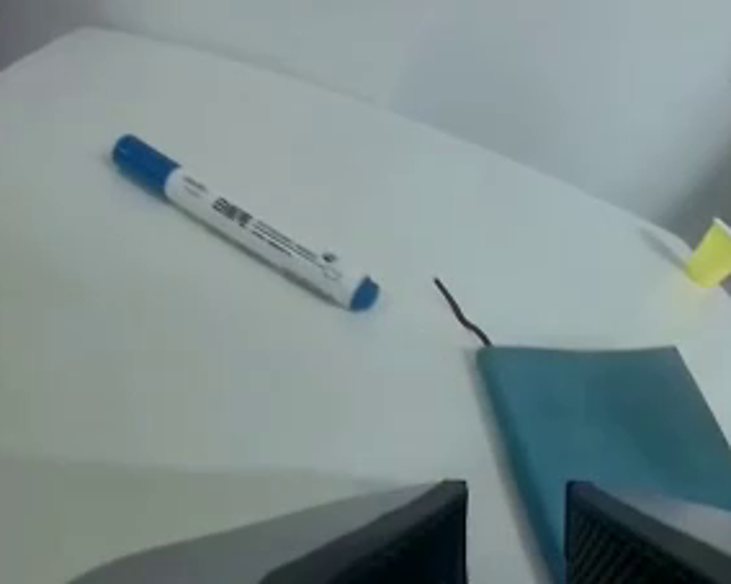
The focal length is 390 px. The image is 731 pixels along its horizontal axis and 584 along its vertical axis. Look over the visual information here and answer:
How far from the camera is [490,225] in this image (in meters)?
0.274

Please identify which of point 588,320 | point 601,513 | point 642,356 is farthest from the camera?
point 588,320

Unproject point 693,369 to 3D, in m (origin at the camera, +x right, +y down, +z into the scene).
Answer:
(0.249, 0.062, 0.223)

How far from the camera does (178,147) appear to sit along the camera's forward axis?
0.222m

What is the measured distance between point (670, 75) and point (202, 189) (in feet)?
2.256

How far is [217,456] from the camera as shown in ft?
0.392

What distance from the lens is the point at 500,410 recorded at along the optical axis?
15.2 cm

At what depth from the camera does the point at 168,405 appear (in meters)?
0.126

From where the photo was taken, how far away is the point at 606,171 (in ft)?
1.944

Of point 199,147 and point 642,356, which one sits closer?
point 642,356

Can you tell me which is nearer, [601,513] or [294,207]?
[601,513]

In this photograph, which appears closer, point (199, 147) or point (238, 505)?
point (238, 505)

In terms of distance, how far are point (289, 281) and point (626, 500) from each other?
0.500 feet

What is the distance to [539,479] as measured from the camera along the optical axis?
0.127 metres

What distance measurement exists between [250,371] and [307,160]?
15.8cm

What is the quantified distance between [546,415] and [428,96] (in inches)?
19.48

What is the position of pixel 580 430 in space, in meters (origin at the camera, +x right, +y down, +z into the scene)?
(0.091, 0.063, 0.146)

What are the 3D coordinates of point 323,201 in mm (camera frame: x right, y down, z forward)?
(-25, -51, 228)

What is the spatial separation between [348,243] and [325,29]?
236mm

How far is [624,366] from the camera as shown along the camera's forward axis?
7.01 inches

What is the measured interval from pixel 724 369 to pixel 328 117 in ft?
1.361

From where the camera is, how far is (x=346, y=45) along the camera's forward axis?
332 mm

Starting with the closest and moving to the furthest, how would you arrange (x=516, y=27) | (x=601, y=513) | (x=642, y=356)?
(x=601, y=513), (x=642, y=356), (x=516, y=27)
